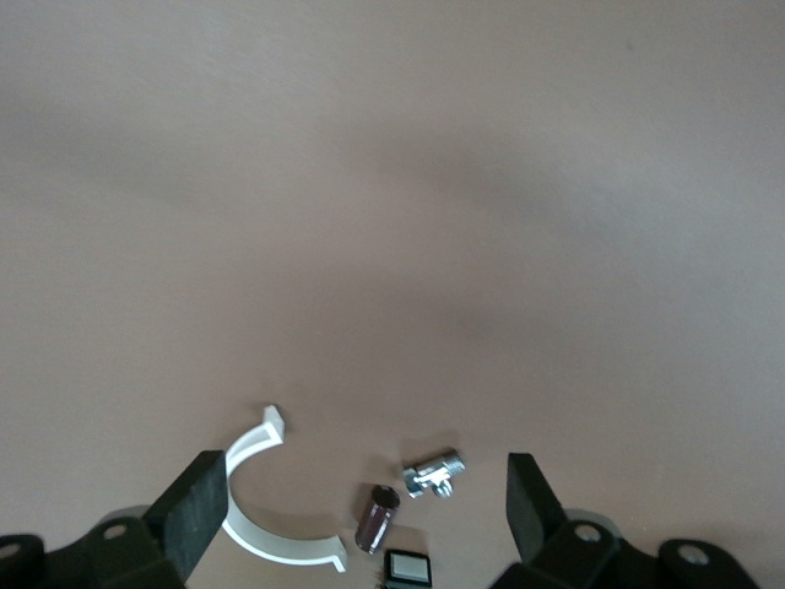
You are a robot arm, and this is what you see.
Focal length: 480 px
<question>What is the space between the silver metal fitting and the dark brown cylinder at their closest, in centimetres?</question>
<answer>1.4</answer>
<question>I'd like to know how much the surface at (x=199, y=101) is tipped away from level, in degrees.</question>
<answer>0</answer>
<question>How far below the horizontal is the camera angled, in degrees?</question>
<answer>68</answer>
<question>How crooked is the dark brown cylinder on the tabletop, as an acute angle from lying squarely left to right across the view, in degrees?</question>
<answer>67</answer>
